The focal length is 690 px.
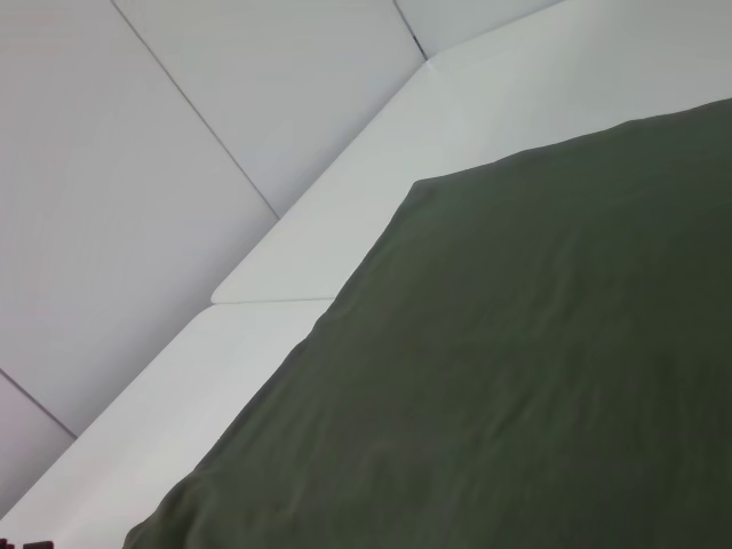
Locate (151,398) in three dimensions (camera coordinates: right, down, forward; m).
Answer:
(-0.233, 0.128, 0.733)

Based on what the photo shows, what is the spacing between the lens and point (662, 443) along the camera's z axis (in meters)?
0.33

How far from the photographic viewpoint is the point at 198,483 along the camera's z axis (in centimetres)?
52.9

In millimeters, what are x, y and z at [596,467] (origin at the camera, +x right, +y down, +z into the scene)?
(110, 93, 342)

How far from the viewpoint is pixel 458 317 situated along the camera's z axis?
51.6cm

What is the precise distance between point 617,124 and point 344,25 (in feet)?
1.85

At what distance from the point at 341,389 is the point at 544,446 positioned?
19.5 cm

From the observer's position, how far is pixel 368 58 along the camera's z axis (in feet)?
3.55

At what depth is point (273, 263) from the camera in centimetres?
84.5

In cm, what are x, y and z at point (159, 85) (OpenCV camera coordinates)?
(-27.2, -24.5, 89.1)

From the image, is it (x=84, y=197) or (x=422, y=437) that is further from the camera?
(x=84, y=197)

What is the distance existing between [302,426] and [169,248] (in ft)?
1.52

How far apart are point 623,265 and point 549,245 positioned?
3.07 inches

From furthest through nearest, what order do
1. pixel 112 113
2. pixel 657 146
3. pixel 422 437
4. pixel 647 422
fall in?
1. pixel 112 113
2. pixel 657 146
3. pixel 422 437
4. pixel 647 422

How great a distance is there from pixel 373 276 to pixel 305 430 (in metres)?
0.19

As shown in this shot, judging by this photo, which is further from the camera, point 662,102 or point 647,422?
point 662,102

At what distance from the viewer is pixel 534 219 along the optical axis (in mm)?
565

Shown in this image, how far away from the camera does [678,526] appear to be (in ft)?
0.97

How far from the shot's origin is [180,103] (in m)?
0.91

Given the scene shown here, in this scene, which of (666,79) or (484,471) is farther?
(666,79)

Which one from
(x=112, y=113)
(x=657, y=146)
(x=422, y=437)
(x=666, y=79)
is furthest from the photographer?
(x=112, y=113)

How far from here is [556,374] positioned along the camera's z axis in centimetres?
40.9

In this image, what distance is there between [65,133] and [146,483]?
0.45 m
